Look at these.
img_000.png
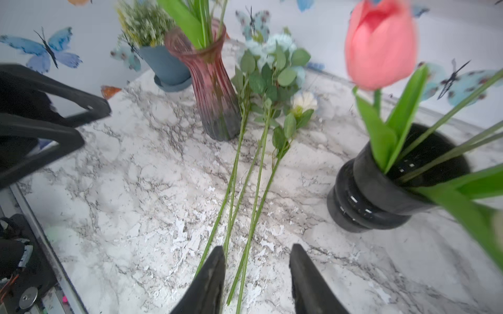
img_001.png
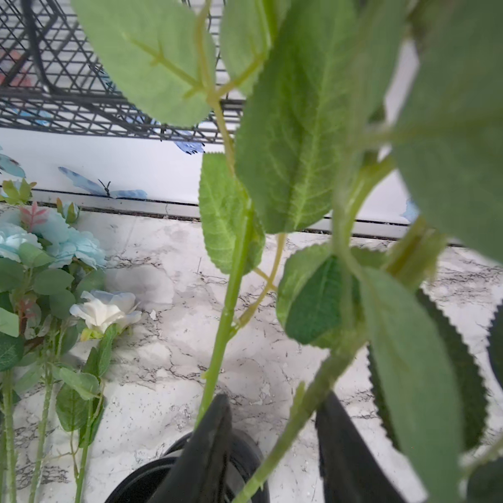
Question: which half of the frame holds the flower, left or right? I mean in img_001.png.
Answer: Left

